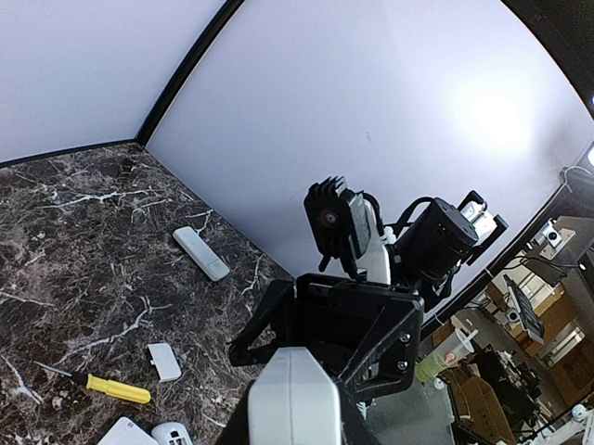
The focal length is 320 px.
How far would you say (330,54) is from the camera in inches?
27.94

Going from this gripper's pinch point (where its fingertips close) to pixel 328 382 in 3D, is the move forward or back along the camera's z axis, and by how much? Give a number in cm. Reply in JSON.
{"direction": "back", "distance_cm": 3.0}

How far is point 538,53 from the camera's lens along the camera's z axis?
577 millimetres

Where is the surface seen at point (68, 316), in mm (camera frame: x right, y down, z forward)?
(-287, 120, 333)

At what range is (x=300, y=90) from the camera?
29.64 inches

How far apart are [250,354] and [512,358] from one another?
15.106 feet

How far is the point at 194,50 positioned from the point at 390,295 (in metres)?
0.820

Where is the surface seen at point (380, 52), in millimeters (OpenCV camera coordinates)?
(223, -421, 684)

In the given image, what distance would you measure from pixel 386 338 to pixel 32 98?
0.623 m

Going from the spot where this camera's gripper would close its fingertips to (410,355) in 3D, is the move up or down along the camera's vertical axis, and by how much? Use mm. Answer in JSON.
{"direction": "down", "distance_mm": 33}

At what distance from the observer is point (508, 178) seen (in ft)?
2.291

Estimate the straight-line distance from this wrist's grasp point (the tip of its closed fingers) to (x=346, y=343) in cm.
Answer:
14.5

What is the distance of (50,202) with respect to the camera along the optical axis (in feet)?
1.436

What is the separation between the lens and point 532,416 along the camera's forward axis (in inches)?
86.72

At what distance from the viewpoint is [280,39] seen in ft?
2.367

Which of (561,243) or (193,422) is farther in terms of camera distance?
(561,243)

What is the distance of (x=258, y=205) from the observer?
862mm

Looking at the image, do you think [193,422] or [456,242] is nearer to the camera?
[456,242]

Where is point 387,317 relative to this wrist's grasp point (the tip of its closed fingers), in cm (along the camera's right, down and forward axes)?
(5.8, 0.3, 9.1)

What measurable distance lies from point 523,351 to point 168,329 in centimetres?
592.6

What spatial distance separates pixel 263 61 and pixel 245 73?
2.22 inches

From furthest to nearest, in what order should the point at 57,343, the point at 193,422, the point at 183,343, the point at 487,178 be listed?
the point at 487,178 > the point at 183,343 > the point at 193,422 > the point at 57,343

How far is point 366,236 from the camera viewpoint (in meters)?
0.222

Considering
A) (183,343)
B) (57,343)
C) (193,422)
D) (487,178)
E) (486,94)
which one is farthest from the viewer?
(487,178)

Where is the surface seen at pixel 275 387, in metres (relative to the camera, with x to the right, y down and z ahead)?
(-0.003, 0.035, 0.062)

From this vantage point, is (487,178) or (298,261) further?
(298,261)

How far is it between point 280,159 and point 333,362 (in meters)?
0.651
